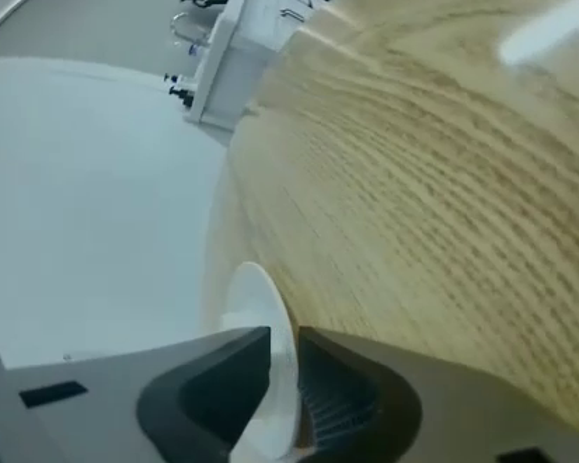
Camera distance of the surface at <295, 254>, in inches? 5.3
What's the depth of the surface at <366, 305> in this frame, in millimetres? 79
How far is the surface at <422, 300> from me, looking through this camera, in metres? 0.059
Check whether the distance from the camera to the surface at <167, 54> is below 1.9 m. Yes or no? yes
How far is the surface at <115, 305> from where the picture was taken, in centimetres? 57.3
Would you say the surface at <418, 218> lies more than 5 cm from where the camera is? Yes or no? yes
